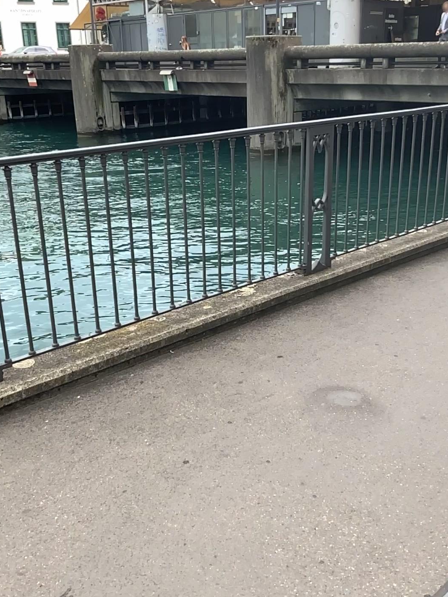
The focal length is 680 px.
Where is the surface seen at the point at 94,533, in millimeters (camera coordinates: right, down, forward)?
(-445, 808, 2330)

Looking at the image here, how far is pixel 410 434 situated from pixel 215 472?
0.87m

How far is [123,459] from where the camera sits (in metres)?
2.76

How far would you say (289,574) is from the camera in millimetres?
2119

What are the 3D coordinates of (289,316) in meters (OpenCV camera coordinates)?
(0.41, 0.11, 4.26)

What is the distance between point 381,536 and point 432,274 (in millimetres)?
2995

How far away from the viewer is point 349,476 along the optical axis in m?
2.61

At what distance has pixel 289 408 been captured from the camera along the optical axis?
3.13m

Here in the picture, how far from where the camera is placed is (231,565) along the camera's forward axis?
2.16m

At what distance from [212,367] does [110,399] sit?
0.59m

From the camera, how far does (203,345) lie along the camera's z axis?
152 inches

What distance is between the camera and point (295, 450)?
280cm

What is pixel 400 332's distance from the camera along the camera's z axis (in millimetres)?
3977

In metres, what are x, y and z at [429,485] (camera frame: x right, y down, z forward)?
(0.77, 0.70, 2.53)

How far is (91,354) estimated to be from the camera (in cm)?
359
